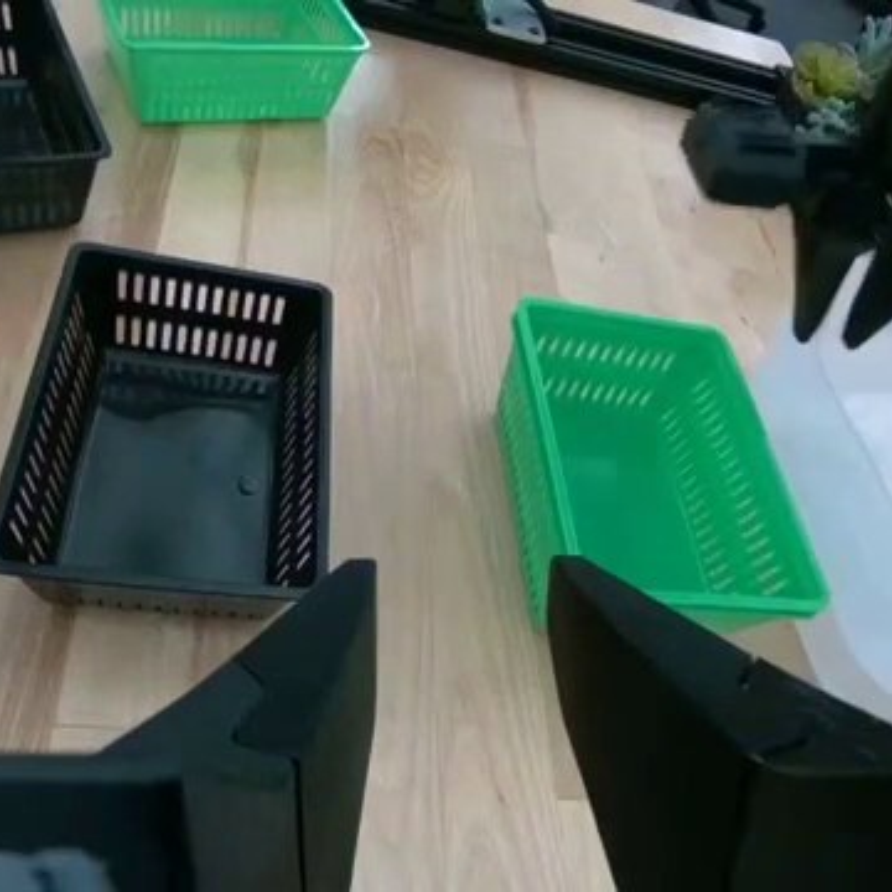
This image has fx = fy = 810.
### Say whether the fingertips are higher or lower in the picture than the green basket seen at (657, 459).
lower

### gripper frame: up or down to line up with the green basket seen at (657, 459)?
down

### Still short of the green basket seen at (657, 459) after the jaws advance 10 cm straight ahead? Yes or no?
yes

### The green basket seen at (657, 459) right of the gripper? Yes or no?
yes

